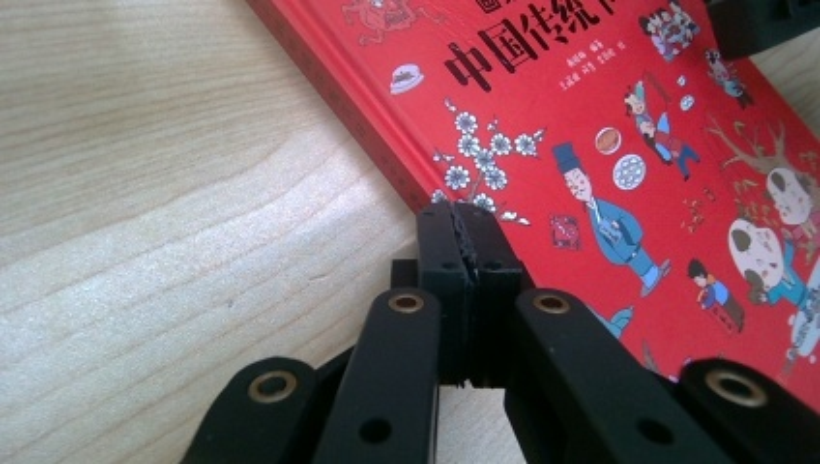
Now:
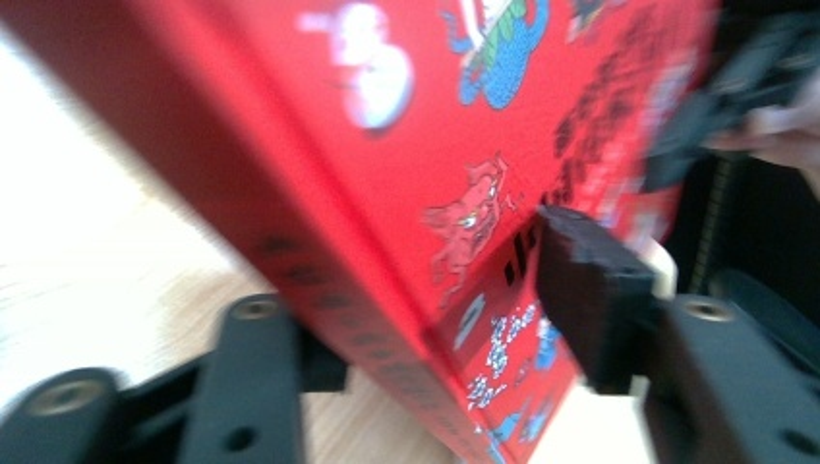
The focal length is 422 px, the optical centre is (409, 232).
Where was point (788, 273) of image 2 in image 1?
out of view
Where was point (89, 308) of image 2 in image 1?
out of view
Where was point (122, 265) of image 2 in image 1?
out of view
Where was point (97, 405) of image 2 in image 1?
on the gripper
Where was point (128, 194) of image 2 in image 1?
out of view
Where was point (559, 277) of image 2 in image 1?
on the gripper
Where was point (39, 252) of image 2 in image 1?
out of view
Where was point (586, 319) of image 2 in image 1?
on the gripper
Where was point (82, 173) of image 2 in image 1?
out of view
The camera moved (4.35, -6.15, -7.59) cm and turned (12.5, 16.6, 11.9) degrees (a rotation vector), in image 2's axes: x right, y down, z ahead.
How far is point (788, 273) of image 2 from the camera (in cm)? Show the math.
Match in image 1: out of view, so can't triangulate
Estimated depth ≈ 40.7 cm
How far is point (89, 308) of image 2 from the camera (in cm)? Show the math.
Match in image 1: out of view, so can't triangulate
Estimated depth ≈ 18.1 cm
